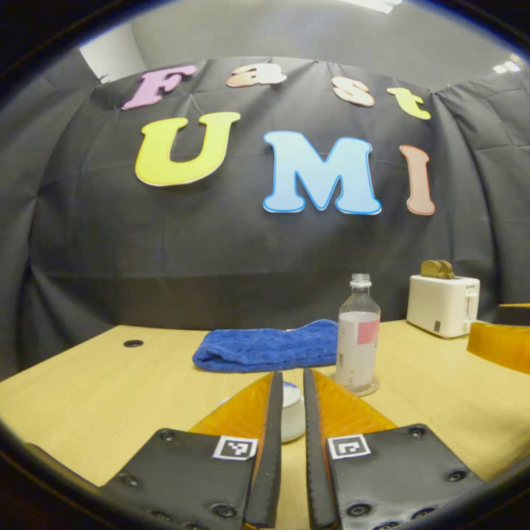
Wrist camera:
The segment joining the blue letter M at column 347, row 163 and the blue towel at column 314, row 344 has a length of 64 centimeters.
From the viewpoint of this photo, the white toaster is 49 centimeters away.
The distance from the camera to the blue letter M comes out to 70 centimeters.
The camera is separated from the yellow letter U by 59 centimeters.
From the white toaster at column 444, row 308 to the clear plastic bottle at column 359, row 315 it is 35 centimeters.
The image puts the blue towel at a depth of 49 centimeters.
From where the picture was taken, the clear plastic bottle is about 31 centimeters away.
